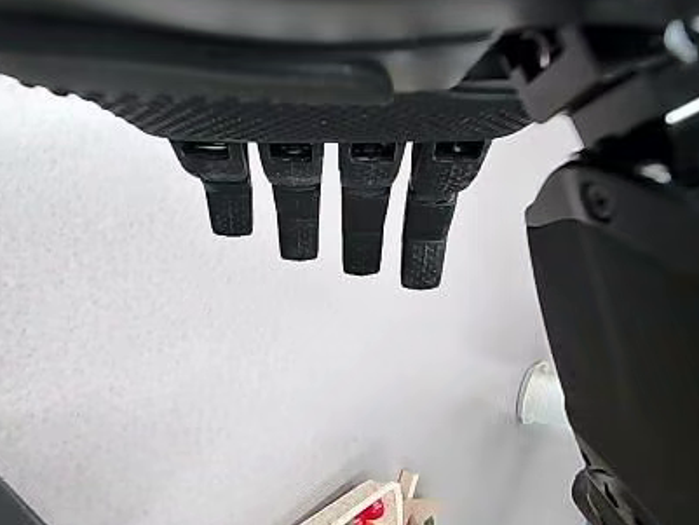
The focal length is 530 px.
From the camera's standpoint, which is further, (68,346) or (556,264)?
(68,346)

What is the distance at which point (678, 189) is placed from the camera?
0.060 m

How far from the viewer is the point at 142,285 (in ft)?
2.316

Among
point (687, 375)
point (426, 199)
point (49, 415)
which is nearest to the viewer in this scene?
point (687, 375)

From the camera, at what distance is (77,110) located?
0.615 metres

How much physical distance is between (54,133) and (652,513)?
0.669 metres

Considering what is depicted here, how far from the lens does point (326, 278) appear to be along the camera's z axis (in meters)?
0.998

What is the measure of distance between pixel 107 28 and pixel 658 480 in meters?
0.092

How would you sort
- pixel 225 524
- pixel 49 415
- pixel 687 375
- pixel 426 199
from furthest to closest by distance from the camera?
1. pixel 225 524
2. pixel 49 415
3. pixel 426 199
4. pixel 687 375

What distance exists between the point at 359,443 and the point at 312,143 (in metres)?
1.148

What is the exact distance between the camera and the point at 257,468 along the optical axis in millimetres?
924

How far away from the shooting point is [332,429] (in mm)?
1082

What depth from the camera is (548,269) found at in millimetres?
80

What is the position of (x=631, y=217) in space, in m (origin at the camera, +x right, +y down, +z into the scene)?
(0.033, -0.005, 0.064)

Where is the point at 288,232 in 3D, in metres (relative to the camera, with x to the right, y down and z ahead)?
(-0.019, -0.009, 0.162)

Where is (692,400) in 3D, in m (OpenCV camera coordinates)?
(0.041, 0.017, 0.065)

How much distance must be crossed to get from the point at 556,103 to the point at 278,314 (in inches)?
33.96

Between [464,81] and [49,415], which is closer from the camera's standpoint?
[464,81]

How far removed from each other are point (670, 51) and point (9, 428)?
72.2cm

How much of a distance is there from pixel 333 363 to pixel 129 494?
450 millimetres

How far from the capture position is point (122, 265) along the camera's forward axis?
68.1 centimetres

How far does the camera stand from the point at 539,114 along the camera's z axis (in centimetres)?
7.3

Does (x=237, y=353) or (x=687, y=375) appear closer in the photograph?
(x=687, y=375)
